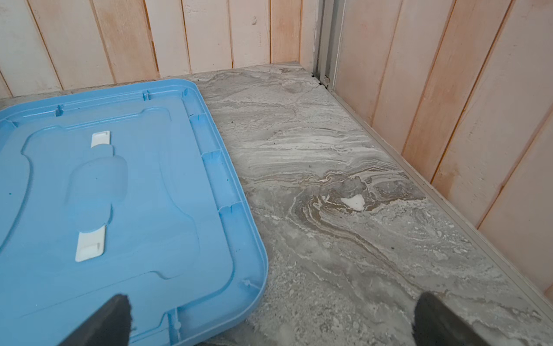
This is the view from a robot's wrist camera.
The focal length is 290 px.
Camera distance of the point at 92,50? Give it in mm.

402

What's the distance from my viewpoint to the point at 53,98? Give it in mm.

364

What is the direct line distance between the point at 378,263 and the point at 142,127? Give it in mm.

286

Depth check: which is nearer the camera, the point at 294,83 or the point at 142,127?

point at 142,127

What depth does the camera see the point at 337,17 at? Give it in mm.

454

What depth would a depth sensor at the camera report for the point at 378,263? Give it in mm.

232

Please report the distance between the lens and the point at 26,112. Give it in mm.

355

How far do you reckon the point at 53,98 is from the point at 92,50? Give it in mm.

87

